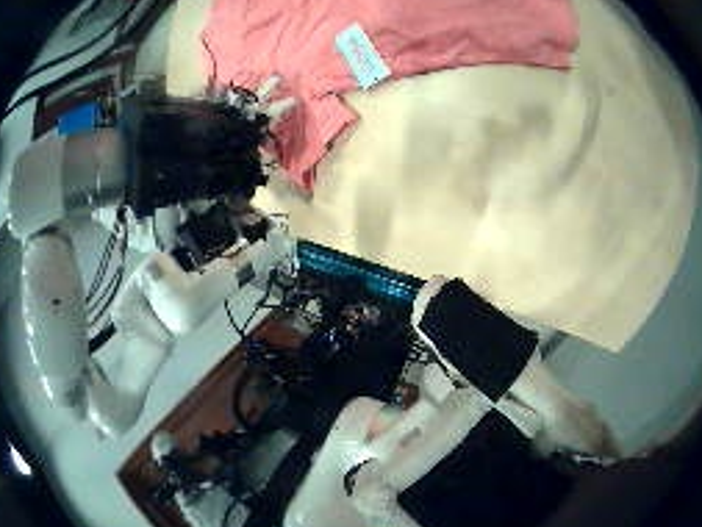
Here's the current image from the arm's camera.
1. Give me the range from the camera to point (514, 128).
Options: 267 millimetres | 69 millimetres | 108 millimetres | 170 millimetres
170 millimetres
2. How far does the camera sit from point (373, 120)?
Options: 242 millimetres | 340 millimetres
242 millimetres
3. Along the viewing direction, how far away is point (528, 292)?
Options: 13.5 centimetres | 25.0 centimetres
25.0 centimetres
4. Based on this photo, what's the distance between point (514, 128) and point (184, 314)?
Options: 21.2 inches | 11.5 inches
21.2 inches
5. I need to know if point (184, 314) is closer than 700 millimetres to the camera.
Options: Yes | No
Yes
